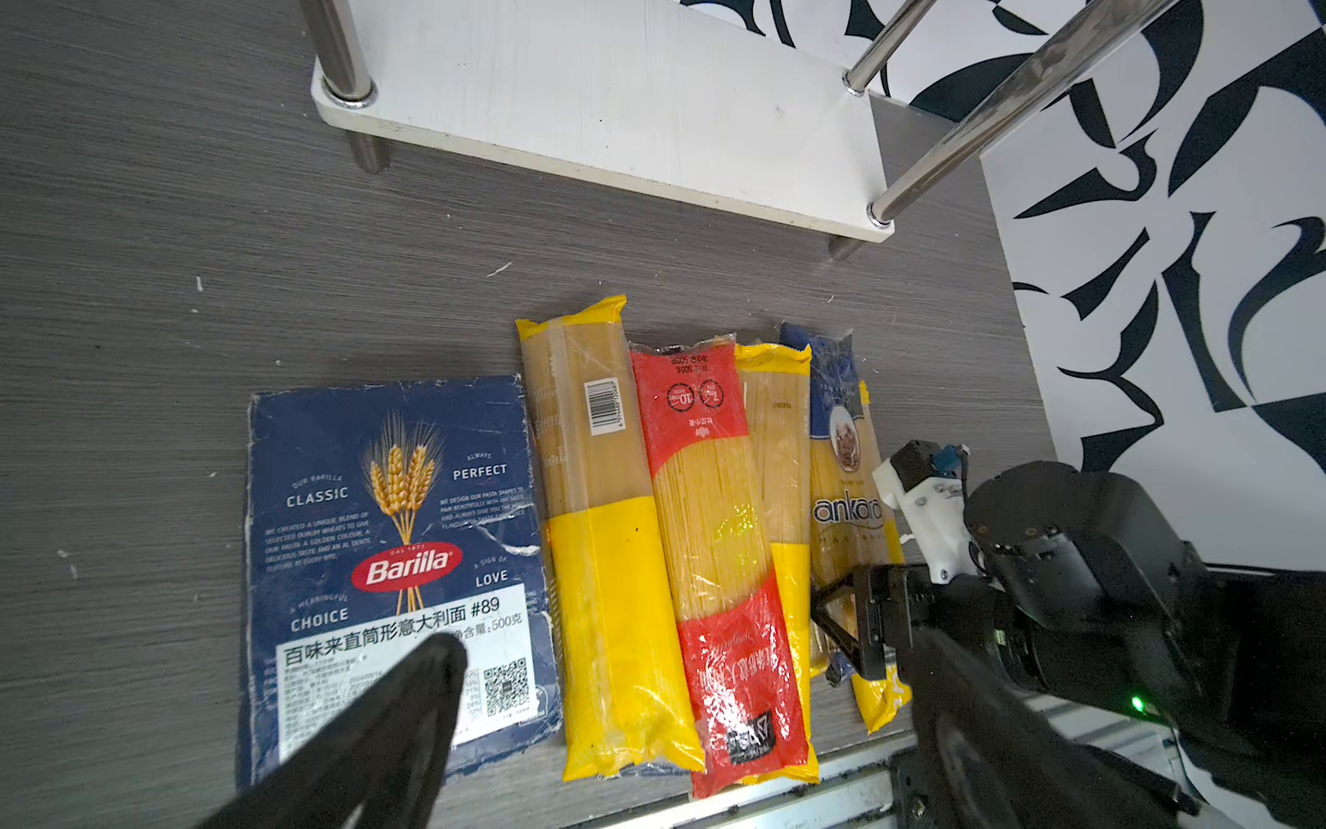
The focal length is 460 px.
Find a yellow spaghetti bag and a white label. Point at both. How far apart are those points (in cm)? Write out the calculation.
Yellow spaghetti bag: at (628, 703), depth ≈ 27.4 cm
White label: at (601, 389), depth ≈ 33.8 cm
Difference in the image plane ≈ 17.7 cm
Depth difference = 33.8 - 27.4 = 6.4 cm
Distance = √(difference in the image plane² + depth difference²) = √(17.7² + 6.4²) = 18.8 cm
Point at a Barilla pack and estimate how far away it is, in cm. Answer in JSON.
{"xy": [394, 550], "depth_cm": 24.4}
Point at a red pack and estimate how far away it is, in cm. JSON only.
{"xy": [693, 407], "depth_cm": 35.1}
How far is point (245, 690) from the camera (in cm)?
21.3
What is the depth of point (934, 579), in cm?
30.2
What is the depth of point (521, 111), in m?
0.35
